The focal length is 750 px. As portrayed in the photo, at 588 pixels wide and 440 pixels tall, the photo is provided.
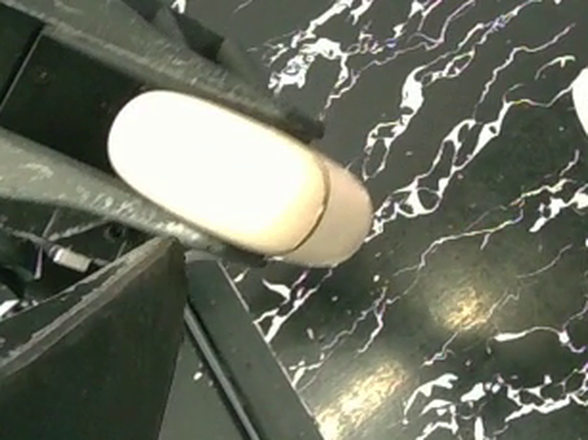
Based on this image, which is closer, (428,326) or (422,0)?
(428,326)

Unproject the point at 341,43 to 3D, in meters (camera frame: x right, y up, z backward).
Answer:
(0.035, 0.130, -0.543)

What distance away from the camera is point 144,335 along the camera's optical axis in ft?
0.427

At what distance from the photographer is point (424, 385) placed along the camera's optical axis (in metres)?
0.444

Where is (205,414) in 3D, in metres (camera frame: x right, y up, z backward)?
(-0.054, -0.122, -0.495)

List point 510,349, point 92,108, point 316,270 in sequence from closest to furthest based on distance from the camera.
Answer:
1. point 92,108
2. point 510,349
3. point 316,270

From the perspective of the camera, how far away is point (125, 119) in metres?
0.156

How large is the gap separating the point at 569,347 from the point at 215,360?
8.91 inches

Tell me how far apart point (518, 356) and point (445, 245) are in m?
0.081

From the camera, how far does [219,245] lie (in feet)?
0.538

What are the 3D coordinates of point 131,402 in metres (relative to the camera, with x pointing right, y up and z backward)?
(-0.025, -0.028, -0.125)

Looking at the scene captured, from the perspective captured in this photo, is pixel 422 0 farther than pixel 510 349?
Yes

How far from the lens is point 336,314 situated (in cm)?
48.1

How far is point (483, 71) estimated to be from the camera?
48.9 cm

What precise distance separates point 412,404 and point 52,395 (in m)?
0.369

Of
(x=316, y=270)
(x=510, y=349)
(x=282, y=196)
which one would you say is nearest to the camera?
(x=282, y=196)

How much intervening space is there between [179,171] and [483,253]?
33.8cm

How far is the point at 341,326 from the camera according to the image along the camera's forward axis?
1.563 ft

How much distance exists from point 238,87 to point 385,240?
32.6 centimetres

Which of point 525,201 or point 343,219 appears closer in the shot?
point 343,219

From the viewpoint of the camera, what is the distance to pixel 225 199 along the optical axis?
141 mm

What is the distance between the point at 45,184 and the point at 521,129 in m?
0.357

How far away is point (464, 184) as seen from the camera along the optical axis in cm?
47.1
